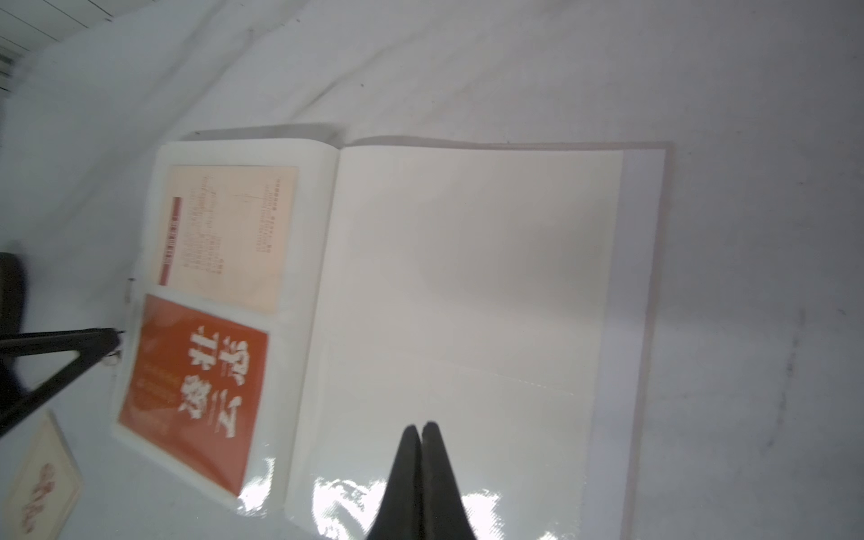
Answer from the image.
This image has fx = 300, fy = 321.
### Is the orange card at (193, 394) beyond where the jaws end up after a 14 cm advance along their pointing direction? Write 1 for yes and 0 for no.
0

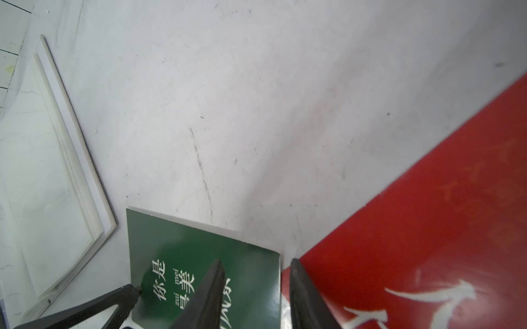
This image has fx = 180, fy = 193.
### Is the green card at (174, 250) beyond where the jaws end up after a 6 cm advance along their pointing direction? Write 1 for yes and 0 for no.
0

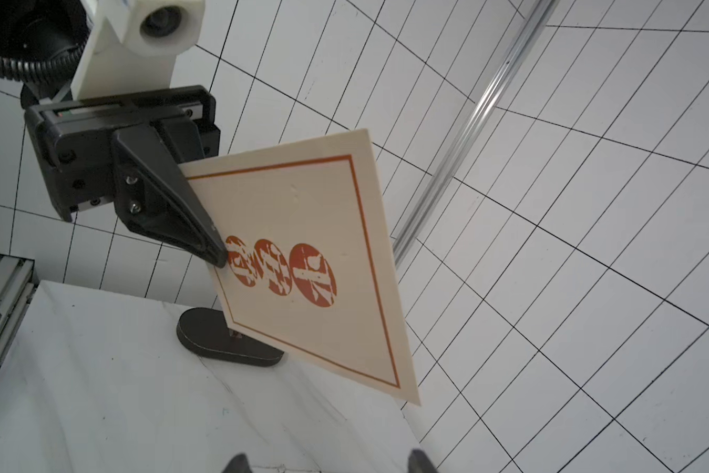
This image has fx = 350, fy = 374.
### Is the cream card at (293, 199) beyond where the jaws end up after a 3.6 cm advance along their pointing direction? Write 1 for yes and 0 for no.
1

